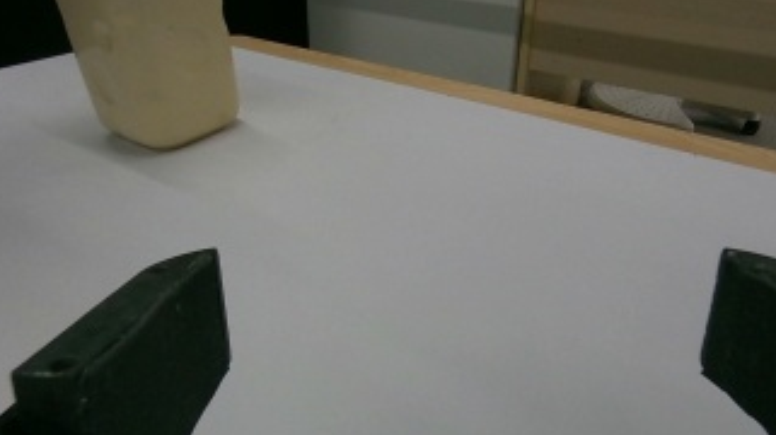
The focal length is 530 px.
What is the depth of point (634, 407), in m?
0.190
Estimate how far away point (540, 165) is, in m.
0.351
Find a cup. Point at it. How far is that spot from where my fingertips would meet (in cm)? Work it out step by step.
Where the fingertips would meet: pixel (458, 267), depth ≈ 11.2 cm
Cup: pixel (139, 3), depth ≈ 30.9 cm
Forward = object depth − fingertip depth = 30.9 − 11.2 = 19.7 cm
Right of the fingertips ≈ -17.3 cm
Down from the fingertips ≈ -14.4 cm
Total distance = √(forward² + right² + down²) = √(19.7² + (-17.3)² + (-14.4)²) = 29.9 cm
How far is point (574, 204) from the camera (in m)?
0.310
